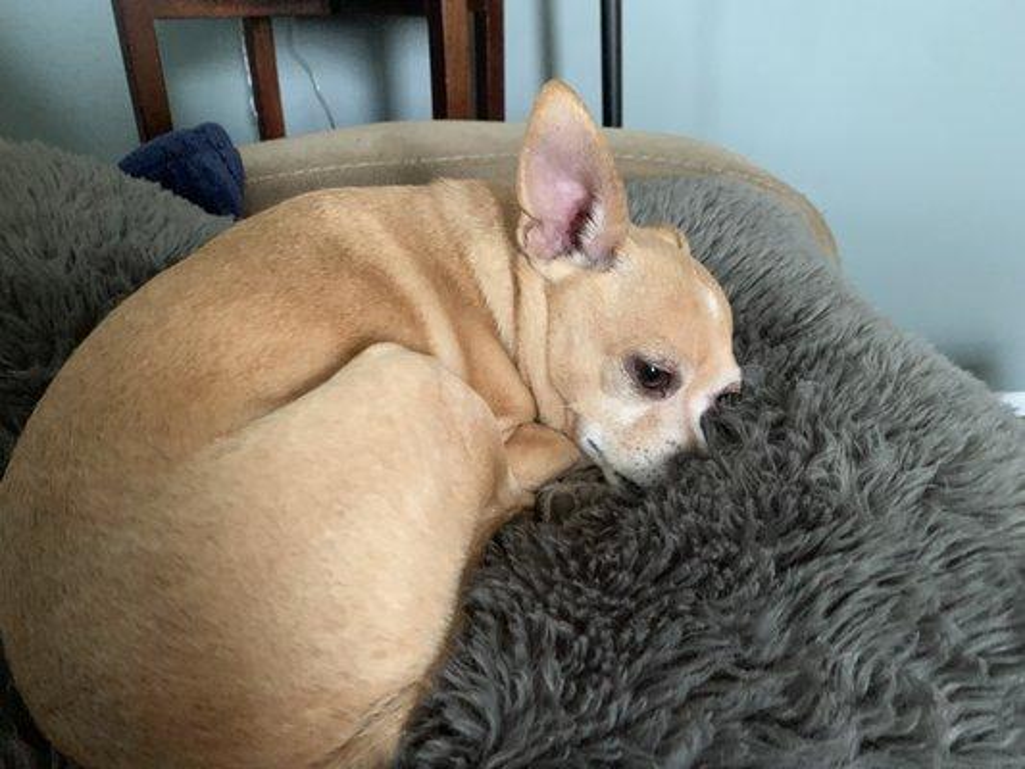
The real-world distance between the dark blue cloth at [193, 168] and the beige couch cushion at [472, 162] is approximately 20.6 centimetres.
